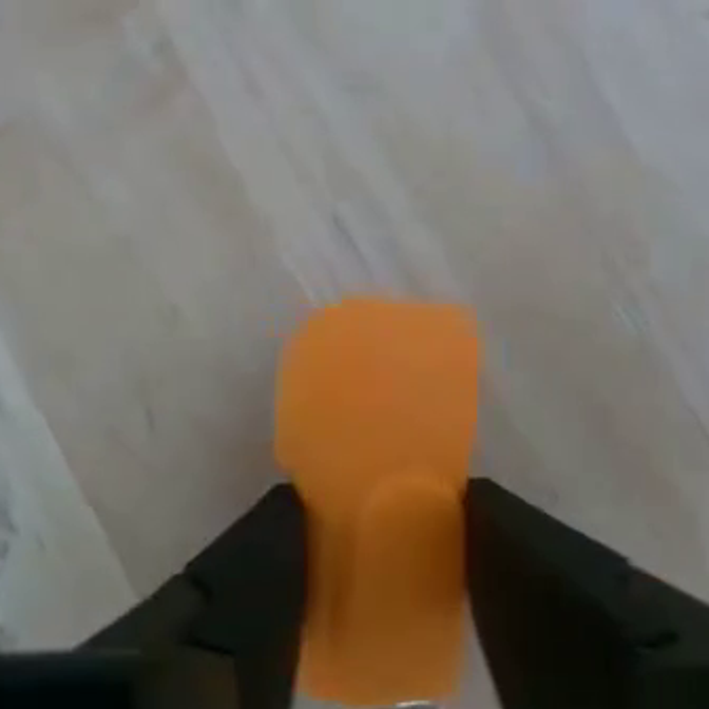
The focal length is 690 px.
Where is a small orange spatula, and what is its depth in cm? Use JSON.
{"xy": [376, 425], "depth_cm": 8.9}
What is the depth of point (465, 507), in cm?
9.8
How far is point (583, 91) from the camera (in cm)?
10.0
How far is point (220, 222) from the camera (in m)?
0.100
